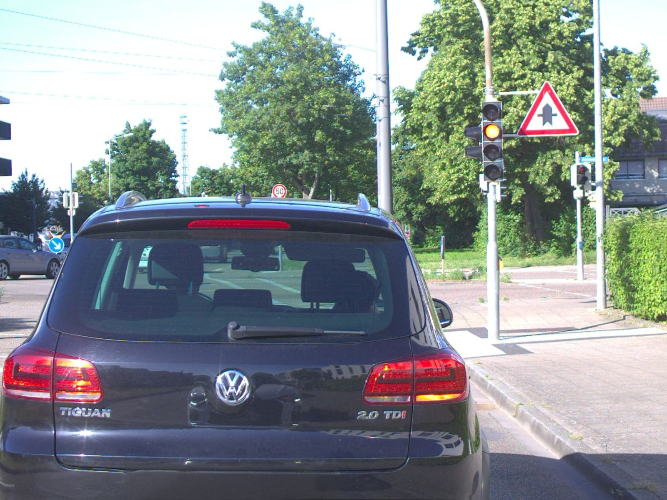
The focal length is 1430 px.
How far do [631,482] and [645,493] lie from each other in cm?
44

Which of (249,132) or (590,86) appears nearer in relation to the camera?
(590,86)

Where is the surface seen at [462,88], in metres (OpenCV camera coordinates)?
(4.45, -5.53, 49.11)

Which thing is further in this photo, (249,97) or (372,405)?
(249,97)

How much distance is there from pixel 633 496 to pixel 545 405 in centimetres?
399

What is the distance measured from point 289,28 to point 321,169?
1217 centimetres

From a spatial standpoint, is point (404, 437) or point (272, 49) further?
point (272, 49)

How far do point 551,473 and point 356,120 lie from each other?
58.5 metres

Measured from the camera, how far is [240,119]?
223 ft

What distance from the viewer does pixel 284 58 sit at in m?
69.7

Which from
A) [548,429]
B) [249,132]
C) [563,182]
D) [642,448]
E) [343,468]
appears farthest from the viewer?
[249,132]

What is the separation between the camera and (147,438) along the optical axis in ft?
15.1

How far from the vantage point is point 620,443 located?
32.1 feet

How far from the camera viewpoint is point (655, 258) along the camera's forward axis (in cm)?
2065

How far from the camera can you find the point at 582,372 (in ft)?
47.6

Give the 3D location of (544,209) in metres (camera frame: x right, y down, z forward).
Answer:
(7.66, -1.45, 51.97)

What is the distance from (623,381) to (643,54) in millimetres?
40234

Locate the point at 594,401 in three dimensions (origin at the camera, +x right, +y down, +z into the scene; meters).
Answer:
(2.21, 1.28, 12.13)

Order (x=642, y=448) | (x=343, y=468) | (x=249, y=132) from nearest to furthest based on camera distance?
(x=343, y=468), (x=642, y=448), (x=249, y=132)

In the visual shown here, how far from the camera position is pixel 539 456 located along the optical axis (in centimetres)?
1019

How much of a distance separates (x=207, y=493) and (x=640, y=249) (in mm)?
17623

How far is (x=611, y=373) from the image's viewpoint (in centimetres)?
1440

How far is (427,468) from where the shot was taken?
15.4ft
